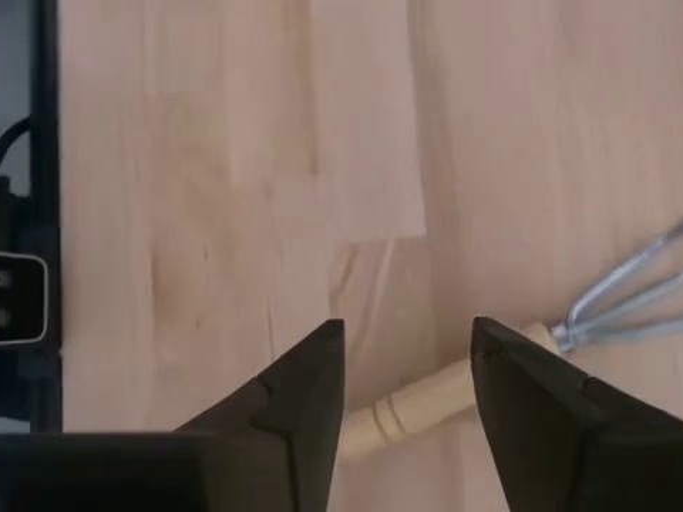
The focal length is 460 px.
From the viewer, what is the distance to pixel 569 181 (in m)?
0.180

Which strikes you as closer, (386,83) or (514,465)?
(514,465)

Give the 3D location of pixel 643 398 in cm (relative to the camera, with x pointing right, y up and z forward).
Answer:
(11.4, -5.4, 16.6)

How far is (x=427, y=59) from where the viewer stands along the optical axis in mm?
202

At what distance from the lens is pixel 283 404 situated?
0.064 meters

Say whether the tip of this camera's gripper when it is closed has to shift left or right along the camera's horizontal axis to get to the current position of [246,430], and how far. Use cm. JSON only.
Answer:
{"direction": "left", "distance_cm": 2.8}

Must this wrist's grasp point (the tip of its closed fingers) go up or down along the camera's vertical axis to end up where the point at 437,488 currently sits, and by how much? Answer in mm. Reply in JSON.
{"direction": "down", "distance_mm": 76}

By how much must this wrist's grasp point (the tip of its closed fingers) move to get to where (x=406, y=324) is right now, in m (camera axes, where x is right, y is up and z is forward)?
(0.011, -0.010, 0.087)

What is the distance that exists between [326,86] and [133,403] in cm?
18.1

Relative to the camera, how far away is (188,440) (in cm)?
3.5

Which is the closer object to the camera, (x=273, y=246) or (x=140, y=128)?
(x=273, y=246)

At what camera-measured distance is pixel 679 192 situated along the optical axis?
16.8 centimetres

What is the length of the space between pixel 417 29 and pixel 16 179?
0.728 ft

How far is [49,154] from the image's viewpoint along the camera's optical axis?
0.261 meters

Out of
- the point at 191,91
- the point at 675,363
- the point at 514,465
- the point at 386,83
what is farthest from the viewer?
the point at 191,91

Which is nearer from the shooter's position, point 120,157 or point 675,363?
point 675,363

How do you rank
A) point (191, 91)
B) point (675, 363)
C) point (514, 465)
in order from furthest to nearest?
1. point (191, 91)
2. point (675, 363)
3. point (514, 465)

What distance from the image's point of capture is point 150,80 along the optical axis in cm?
24.6

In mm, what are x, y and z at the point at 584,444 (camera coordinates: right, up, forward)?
(32, -25, 59)

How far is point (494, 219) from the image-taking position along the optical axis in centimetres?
18.8

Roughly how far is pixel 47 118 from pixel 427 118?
212 millimetres

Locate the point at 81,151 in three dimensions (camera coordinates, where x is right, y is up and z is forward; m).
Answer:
(-0.140, 0.056, 0.255)

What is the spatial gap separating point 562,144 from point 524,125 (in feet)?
0.057

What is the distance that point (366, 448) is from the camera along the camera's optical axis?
17.9cm

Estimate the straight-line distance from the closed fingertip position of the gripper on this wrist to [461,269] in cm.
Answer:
9.0

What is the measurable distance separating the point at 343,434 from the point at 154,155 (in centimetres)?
16.7

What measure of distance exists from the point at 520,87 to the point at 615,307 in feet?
0.321
